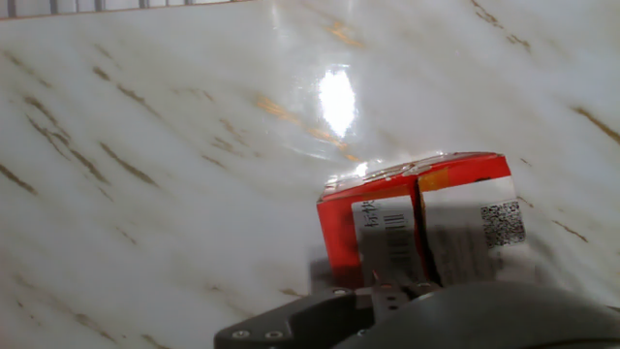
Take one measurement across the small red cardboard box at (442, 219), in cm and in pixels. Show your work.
Actual size ≈ 12.3 cm
Edge pixels: (322, 227), (520, 215)
Size in pixels = √((520 - 322)² + (227 - 215)²) = 198 px
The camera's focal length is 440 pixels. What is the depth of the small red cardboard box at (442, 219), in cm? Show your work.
Distance = focal length × actual size / size in pixels = 440 × 12.3 / 198 = 27.3 cm
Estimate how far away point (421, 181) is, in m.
0.267
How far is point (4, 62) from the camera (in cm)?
43.2
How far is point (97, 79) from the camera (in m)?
0.428
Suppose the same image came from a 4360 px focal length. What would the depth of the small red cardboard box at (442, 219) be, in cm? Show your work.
Distance = focal length × actual size / size in pixels = 4360 × 12.3 / 198 = 270.8 cm
